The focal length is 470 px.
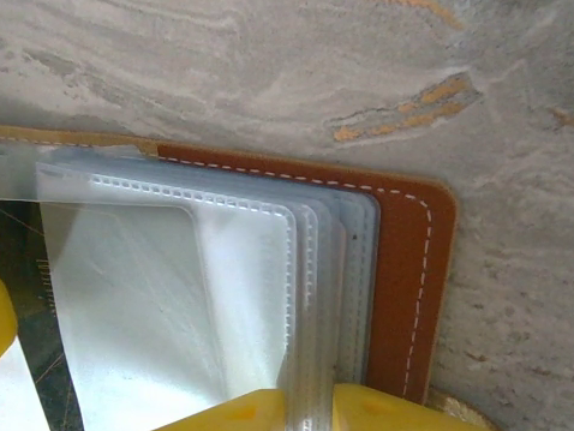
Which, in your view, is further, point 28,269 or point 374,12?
point 28,269

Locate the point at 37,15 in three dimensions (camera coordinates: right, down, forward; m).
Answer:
(-0.051, -0.041, 0.099)

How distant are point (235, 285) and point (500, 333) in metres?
0.048

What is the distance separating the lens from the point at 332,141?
82 mm

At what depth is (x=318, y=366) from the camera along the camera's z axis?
0.086 meters

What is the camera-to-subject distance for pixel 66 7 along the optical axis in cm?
9.6

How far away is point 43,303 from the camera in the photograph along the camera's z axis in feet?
0.342

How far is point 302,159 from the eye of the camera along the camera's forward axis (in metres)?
0.085

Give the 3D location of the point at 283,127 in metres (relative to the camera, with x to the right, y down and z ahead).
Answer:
(0.000, -0.016, 0.085)

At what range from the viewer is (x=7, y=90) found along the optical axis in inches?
4.35

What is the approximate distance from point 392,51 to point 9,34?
0.275 feet

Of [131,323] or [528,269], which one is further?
[131,323]

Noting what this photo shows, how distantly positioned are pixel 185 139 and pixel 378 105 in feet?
0.130

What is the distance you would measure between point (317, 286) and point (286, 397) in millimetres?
25

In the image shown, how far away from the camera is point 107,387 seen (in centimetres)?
10.7

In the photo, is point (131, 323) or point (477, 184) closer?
point (477, 184)

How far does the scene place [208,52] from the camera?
0.086 metres

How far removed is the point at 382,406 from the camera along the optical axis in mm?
78

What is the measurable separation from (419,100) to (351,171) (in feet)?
0.054

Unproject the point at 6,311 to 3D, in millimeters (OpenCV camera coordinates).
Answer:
(-58, 20, 99)
